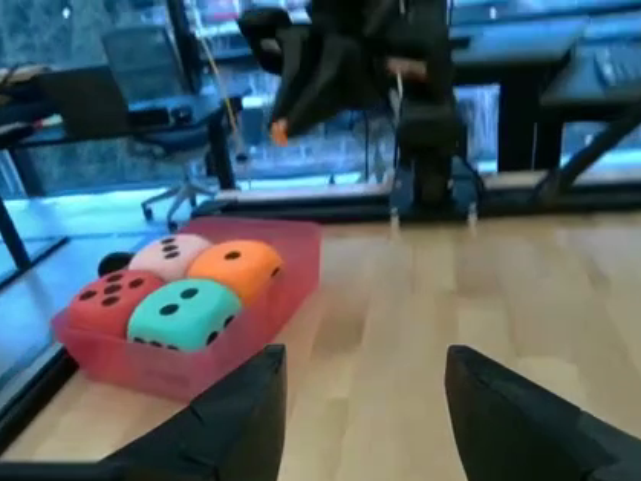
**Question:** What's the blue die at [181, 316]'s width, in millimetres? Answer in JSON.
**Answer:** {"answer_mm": 80}

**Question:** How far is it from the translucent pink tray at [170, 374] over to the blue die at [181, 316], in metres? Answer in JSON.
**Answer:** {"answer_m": 0.052}

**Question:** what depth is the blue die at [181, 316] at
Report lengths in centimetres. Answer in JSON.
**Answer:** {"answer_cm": 41.1}

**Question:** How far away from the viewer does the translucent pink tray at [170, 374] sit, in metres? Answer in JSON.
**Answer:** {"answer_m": 0.419}

